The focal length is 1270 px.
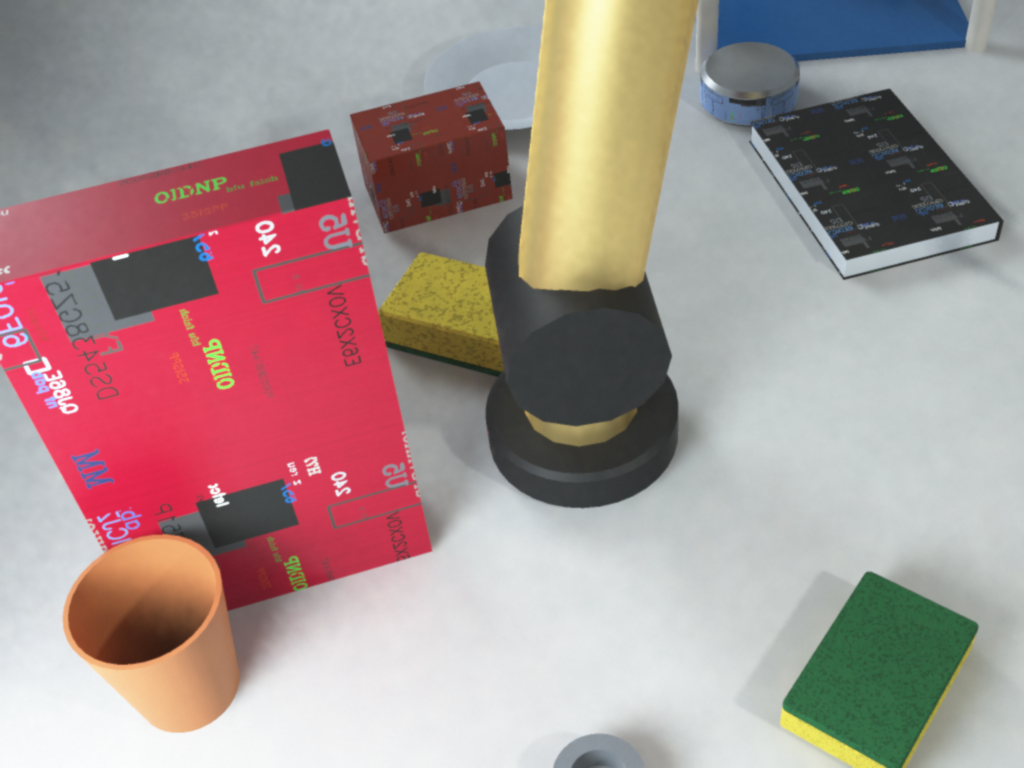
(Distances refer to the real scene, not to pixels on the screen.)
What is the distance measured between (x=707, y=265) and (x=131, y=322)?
49.8 centimetres

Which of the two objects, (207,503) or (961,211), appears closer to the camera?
(207,503)

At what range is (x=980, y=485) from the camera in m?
0.821

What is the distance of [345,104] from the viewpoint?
1.178m

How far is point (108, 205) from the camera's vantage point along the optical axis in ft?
2.037

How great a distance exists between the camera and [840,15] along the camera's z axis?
1194 millimetres

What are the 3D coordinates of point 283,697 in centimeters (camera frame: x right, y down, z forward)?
(-13.6, 18.7, 75.9)

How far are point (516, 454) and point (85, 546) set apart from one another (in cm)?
29.6

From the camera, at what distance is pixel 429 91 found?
114.8 cm

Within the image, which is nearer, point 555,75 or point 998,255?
point 555,75

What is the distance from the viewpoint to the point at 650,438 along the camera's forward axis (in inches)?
32.52

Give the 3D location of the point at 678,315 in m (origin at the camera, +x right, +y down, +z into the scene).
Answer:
(0.124, -0.051, 0.951)

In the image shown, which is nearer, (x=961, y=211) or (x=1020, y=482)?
(x=1020, y=482)

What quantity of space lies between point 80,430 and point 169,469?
5.7 centimetres

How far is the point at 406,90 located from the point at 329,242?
1.955ft

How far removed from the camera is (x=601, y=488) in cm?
81.7

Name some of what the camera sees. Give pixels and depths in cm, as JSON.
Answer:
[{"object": "sponge", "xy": [878, 675], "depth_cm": 70.7}, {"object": "box", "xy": [433, 156], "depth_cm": 100.7}]

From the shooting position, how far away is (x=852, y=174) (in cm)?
101.3
